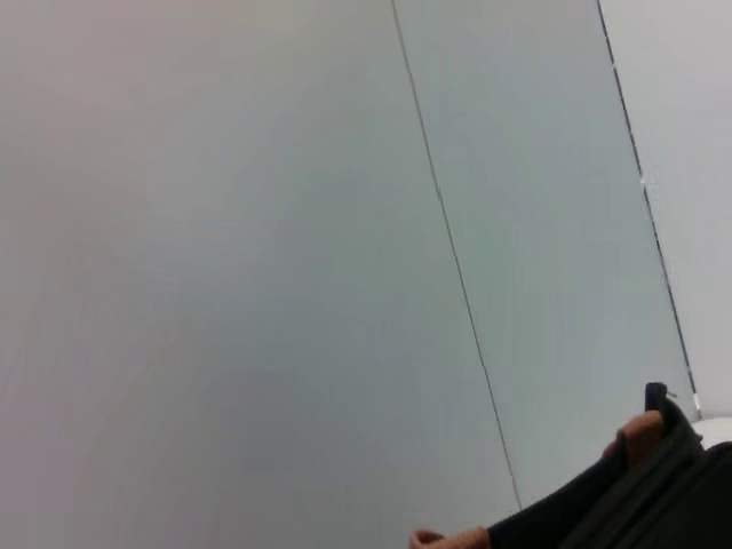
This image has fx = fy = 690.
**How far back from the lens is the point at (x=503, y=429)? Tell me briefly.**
64.1 cm.

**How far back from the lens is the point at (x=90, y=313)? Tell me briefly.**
40.3 cm.

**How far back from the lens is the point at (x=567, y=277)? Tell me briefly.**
73.0 cm.

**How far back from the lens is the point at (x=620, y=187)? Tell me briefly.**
81.2 cm.

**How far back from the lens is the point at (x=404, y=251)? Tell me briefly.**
56.9 cm.

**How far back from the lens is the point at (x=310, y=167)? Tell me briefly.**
50.8 cm.

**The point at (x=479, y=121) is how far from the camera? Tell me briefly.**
Roughly 64.5 cm.

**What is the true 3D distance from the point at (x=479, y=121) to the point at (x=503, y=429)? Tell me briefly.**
About 28.4 cm.

